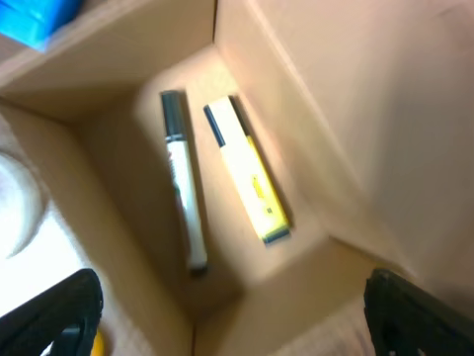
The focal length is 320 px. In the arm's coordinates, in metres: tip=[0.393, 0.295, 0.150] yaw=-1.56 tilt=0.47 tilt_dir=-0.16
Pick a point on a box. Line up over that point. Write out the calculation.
Box: pixel (68, 99)
Spot straight below the gripper: (214, 227)
Gap right in the picture ≈ -0.094 m
Gap up in the picture ≈ 0.086 m
Picture right, in the arm's axes = (cos(yaw), sin(yaw)) = (cos(-1.56), sin(-1.56)) = (0.011, -1.000)
Picture up, in the arm's axes = (-sin(yaw), cos(yaw)) = (1.000, 0.011)
Move = gap right × picture right + gap up × picture up = -0.094 × (0.011, -1.000) + 0.086 × (1.000, 0.011) = (0.085, 0.095) m
Goal = tip + move = (0.393, 0.295) + (0.085, 0.095) = (0.478, 0.390) m
Length of the move = √(0.085² + 0.095²) = 0.127 m
Lined up to begin with (within 0.02 m)? 0.127 ≥ 0.02, so no
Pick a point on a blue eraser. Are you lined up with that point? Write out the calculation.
Blue eraser: pixel (27, 20)
Spot straight below the gripper: (214, 227)
Gap right in the picture ≈ -0.140 m
Gap up in the picture ≈ 0.154 m
Picture right, in the arm's axes = (cos(yaw), sin(yaw)) = (cos(-1.56), sin(-1.56)) = (0.011, -1.000)
Picture up, in the arm's axes = (-sin(yaw), cos(yaw)) = (1.000, 0.011)
Move = gap right × picture right + gap up × picture up = -0.140 × (0.011, -1.000) + 0.154 × (1.000, 0.011) = (0.152, 0.142) m
Goal = tip + move = (0.393, 0.295) + (0.152, 0.142) = (0.545, 0.437) m
Length of the move = √(0.152² + 0.142²) = 0.208 m
Lined up (within 0.02 m)? 0.208 ≥ 0.02, so no
